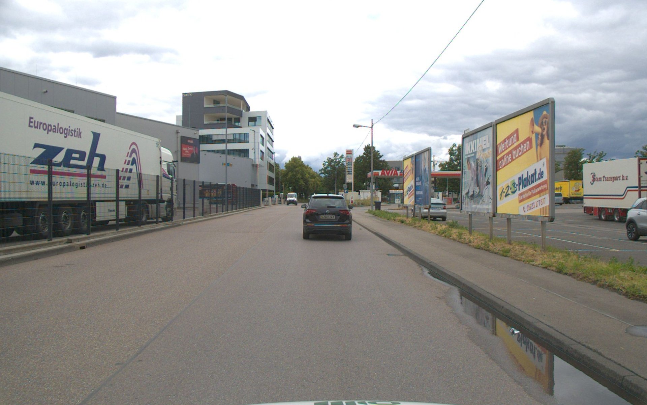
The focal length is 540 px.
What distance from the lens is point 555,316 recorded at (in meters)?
6.70

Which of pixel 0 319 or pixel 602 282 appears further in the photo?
pixel 602 282

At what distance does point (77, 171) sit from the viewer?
52.3 ft

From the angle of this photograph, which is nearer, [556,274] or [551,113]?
[556,274]

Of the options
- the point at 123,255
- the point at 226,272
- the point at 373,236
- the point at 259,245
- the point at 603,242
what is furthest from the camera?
the point at 373,236

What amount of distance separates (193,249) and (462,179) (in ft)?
33.2

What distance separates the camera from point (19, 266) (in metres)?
11.6

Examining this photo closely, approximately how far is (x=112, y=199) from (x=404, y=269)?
14087 millimetres

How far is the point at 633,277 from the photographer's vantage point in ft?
29.7

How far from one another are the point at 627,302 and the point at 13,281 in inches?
386

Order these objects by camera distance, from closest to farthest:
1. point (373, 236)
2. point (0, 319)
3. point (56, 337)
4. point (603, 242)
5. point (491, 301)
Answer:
1. point (56, 337)
2. point (0, 319)
3. point (491, 301)
4. point (603, 242)
5. point (373, 236)

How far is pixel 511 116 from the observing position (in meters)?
15.2

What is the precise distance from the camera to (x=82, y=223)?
762 inches

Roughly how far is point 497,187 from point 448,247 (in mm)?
2507

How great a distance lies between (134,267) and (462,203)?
12585 millimetres

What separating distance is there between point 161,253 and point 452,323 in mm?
9741

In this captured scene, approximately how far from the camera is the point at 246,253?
48.1 feet

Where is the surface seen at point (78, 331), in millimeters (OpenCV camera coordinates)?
(-2835, 1421, 6148)

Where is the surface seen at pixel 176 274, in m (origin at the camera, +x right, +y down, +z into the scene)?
(-2.94, 1.39, 10.52)

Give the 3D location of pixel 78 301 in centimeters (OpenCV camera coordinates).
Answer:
(-363, 141, 789)

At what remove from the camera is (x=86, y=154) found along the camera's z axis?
19.6 m

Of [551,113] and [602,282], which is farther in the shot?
[551,113]

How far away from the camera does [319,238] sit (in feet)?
66.9
